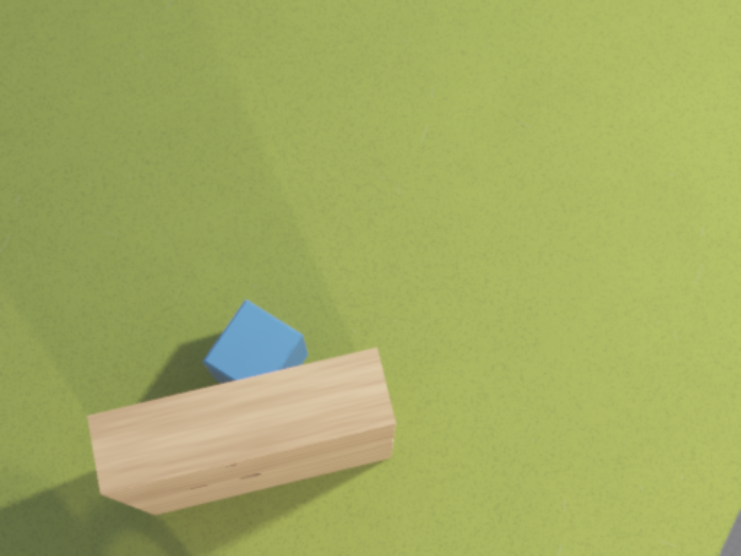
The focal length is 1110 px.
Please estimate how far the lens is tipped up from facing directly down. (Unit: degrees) 16
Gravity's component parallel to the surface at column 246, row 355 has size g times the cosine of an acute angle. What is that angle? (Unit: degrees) 90
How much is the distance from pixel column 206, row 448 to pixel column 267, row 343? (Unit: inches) 4.3
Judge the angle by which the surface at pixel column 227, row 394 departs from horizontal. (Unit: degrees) 0
